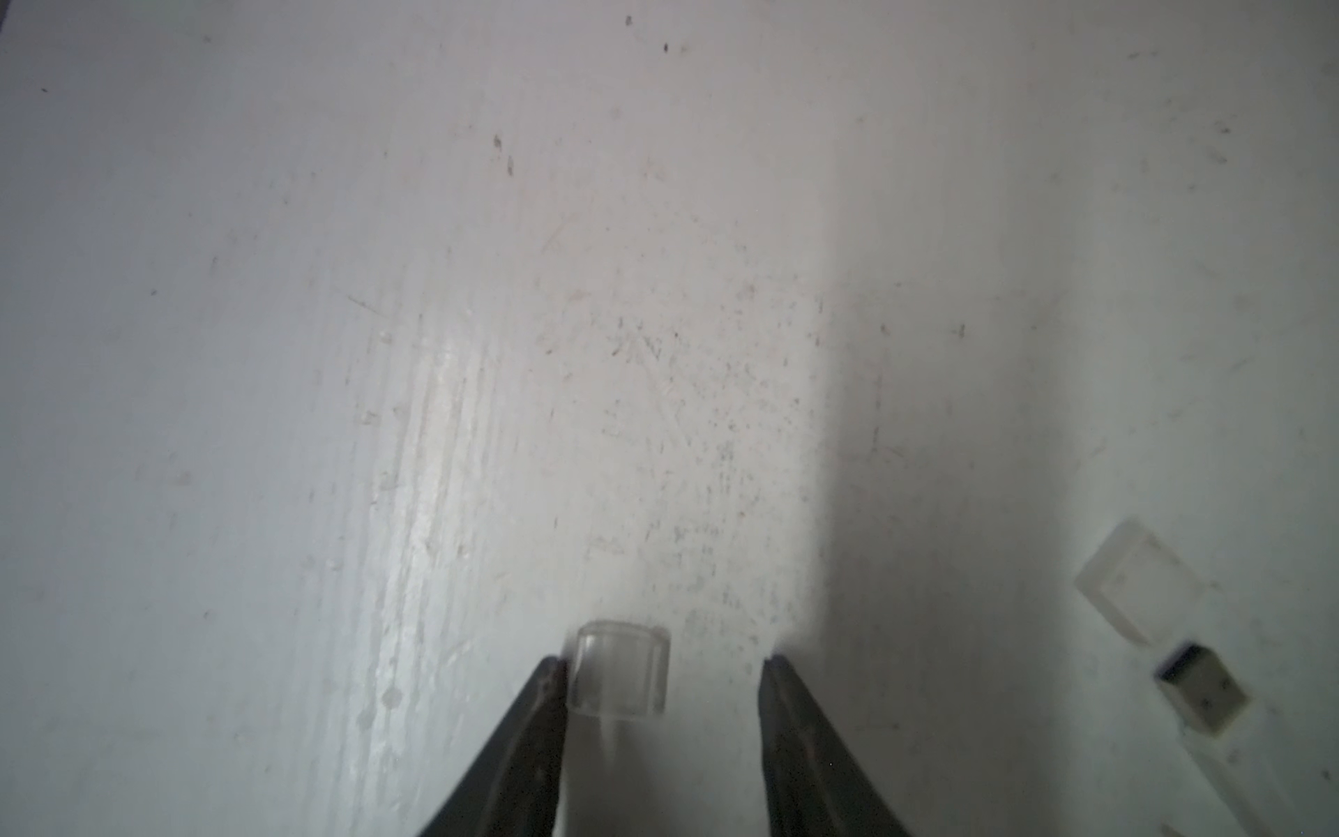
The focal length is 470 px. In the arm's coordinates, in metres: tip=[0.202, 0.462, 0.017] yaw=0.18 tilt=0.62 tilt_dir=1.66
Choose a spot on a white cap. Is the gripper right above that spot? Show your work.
White cap: at (1137, 586)
Spot straight below the gripper: (666, 674)
Error right in the image ≈ 0.107 m
Error up in the image ≈ 0.016 m
Image right, in the arm's axes = (cos(yaw), sin(yaw)) = (cos(0.18), sin(0.18)) = (0.984, 0.179)
Image up, in the arm's axes = (-sin(yaw), cos(yaw)) = (-0.179, 0.984)
Move = error right × image right + error up × image up = 0.107 × (0.984, 0.179) + 0.016 × (-0.179, 0.984) = (0.102, 0.035) m
New position = tip + move = (0.202, 0.462) + (0.102, 0.035) = (0.304, 0.497) m
Distance to move = √(0.102² + 0.035²) = 0.108 m
Lined up (within 0.02 m)? 0.108 ≥ 0.02, so no
